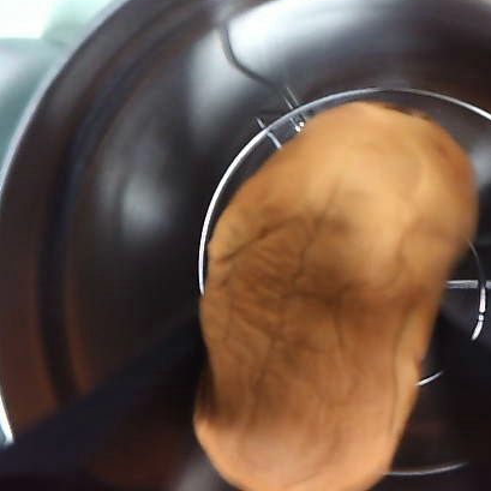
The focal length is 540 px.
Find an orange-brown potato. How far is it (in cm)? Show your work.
Pixel: (330, 300)
Endpoints: (208, 260), (430, 336)
Span in the image = sqrt((430 - 208)^2 + (336 - 260)^2) = 235 px
Real span ≈ 4.4 cm
Distance from the camera = focal length * real span / span in the image = 540 * 4.4 / 235 = 10.1 cm
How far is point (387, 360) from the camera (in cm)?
9.5
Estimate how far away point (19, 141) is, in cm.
12.5
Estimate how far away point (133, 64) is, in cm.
13.6
